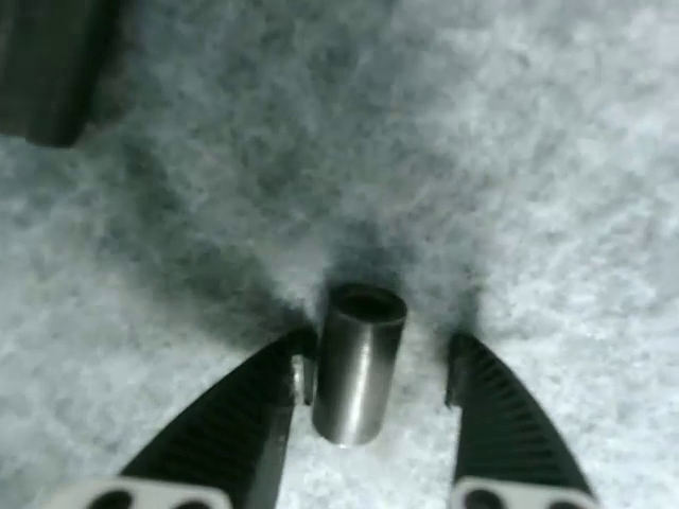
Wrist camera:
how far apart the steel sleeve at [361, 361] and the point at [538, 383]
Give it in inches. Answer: 1.9in
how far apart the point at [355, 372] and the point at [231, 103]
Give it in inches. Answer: 2.4in
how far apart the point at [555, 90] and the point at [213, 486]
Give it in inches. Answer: 3.6in
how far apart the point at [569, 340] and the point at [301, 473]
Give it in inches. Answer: 3.1in
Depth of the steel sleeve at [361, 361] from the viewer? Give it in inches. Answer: 4.0in
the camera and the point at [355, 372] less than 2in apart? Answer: no
